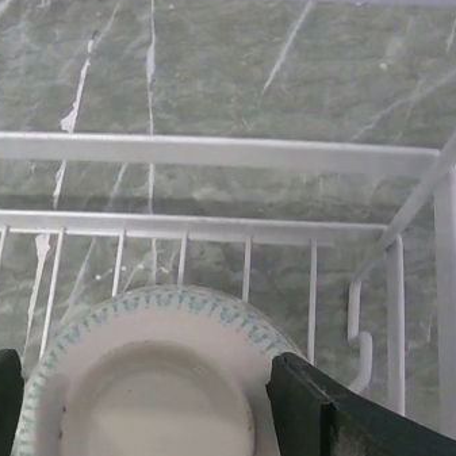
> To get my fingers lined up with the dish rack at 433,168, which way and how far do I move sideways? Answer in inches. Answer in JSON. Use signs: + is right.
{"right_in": 3.1}
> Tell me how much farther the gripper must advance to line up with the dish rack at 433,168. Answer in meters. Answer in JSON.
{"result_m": 0.043}
